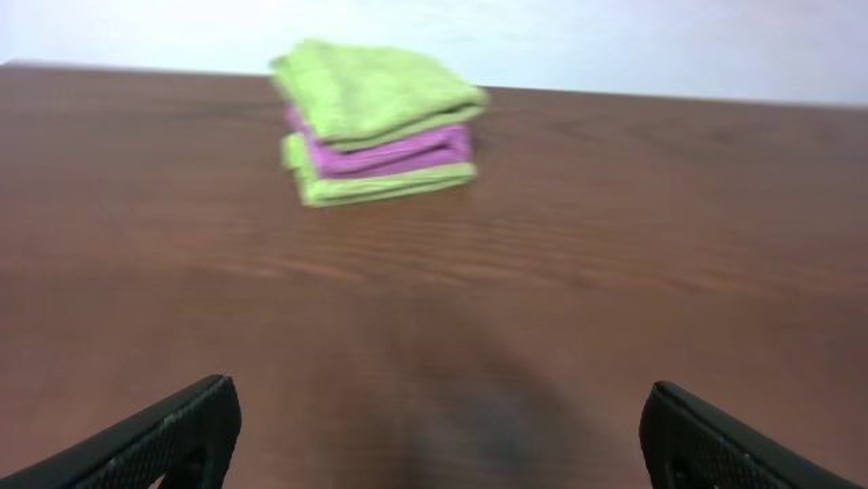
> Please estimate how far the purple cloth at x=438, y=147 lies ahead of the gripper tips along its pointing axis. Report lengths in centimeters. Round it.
about 34 centimeters
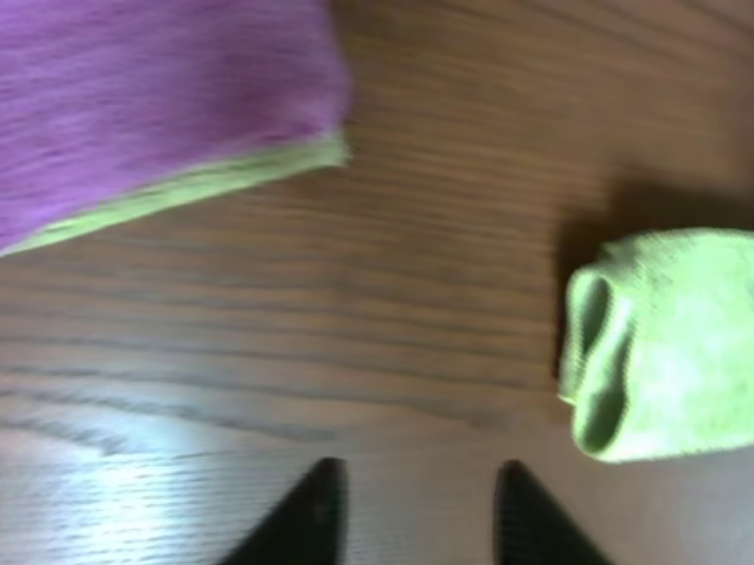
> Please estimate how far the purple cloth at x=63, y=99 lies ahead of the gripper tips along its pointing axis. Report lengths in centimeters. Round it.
about 8 centimeters
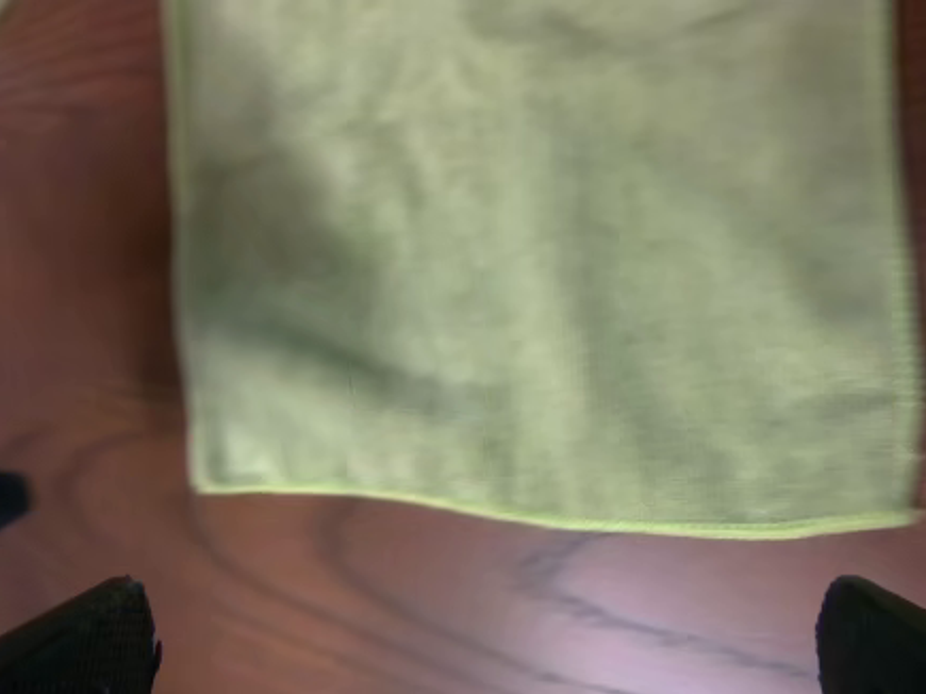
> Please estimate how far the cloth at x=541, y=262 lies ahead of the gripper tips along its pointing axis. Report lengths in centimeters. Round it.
about 16 centimeters
